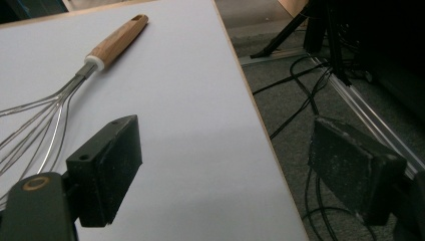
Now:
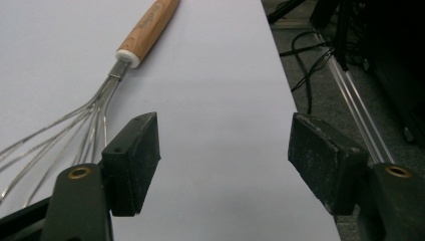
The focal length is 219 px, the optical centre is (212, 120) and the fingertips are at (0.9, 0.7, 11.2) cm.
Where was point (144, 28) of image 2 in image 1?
[110, 41]
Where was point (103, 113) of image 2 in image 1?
[65, 108]
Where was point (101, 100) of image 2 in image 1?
[64, 96]
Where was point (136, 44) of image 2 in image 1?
[100, 52]
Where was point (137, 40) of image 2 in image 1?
[102, 49]
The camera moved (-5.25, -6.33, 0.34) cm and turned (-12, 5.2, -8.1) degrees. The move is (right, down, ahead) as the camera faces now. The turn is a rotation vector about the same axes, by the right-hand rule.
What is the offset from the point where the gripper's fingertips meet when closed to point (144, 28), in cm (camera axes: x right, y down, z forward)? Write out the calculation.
Match in image 1: (110, 41)
Lens distortion: small
Without the rotation = (110, 41) rotated by (12, -5.2, 8.1) degrees = (89, -40)
Disparity in y = -40 − 28 = -68 px
Pixels from centre = -40 − 120 = -160 px
Depth = (focal length × move down − pixels from centre × move ahead) ÷ disparity = (219 × (-6.33) − (-160) × 0.34) ÷ (-68) = (-1386.27 − (-54.4)) ÷ (-68) = -1331.87 ÷ (-68) = 19.6 cm
Right of the camera = (x − centre x) × depth ÷ focal length = (144 − 212) × 19.6 ÷ 219 = -6.1 cm
Down from the camera = (y − centre y) × depth ÷ focal length = (28 − 120) × 19.6 ÷ 219 = -8.2 cm
Offset = (right, down, depth) − fingertips = (-6.1, -8.2, 19.6) − (0.9, 0.7, 11.2) = (-7.0, -8.9, 8.4) cm
Would the fingertips close on that exact spot? no
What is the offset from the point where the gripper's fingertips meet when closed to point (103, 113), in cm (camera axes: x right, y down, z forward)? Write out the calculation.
Match in image 1: (65, 108)
Lens distortion: small
Without the rotation = (65, 108) rotated by (12, -5.2, 8.1) degrees = (33, 33)
Disparity in y = 33 − 113 = -80 px
Pixels from centre = 33 − 120 = -87 px
Depth = (focal length × move down − pixels from centre × move ahead) ÷ disparity = (219 × (-6.33) − (-87) × 0.34) ÷ (-80) = (-1386.27 − (-29.58)) ÷ (-80) = -1356.69 ÷ (-80) = 17.0 cm
Right of the camera = (x − centre x) × depth ÷ focal length = (103 − 212) × 17.0 ÷ 219 = -8.5 cm
Down from the camera = (y − centre y) × depth ÷ focal length = (113 − 120) × 17.0 ÷ 219 = -0.5 cm
Offset = (right, down, depth) − fingertips = (-8.5, -0.5, 17.0) − (0.9, 0.7, 11.2) = (-9.4, -1.2, 5.8) cm
Would the fingertips close on that exact spot? no
